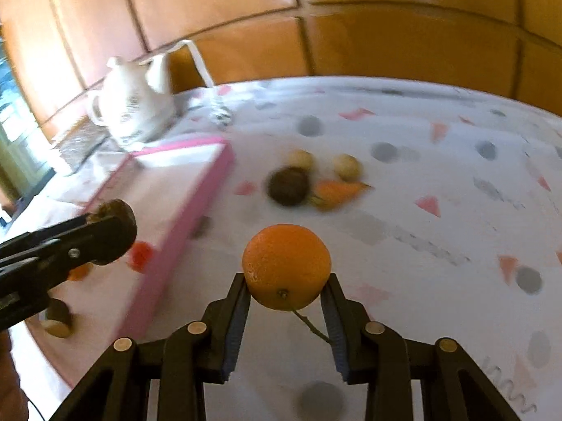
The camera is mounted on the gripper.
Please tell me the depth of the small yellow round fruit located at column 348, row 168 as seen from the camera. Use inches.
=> 9.3 inches
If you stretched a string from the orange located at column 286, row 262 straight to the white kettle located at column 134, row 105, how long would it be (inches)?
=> 17.5 inches
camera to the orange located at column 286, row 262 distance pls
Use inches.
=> 4.0 inches
